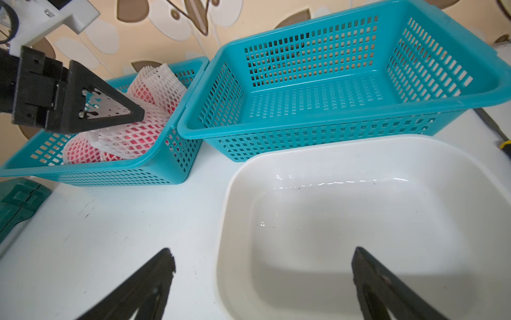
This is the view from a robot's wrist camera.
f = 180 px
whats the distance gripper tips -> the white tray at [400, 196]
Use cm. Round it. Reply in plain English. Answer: The white tray is 21 centimetres away.
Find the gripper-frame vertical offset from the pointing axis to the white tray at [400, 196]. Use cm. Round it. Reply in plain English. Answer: You'd move 5 centimetres down.
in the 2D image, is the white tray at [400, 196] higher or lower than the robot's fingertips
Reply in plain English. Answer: The white tray at [400, 196] is higher in the 2D image.
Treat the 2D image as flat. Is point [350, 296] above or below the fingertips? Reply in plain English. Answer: In the 2D image, point [350, 296] is below the fingertips.
